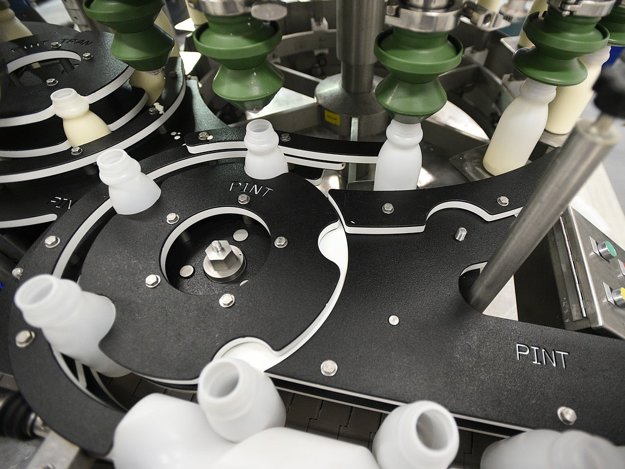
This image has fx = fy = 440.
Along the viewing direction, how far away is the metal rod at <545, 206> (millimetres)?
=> The metal rod at <545, 206> sits about 474 mm away.
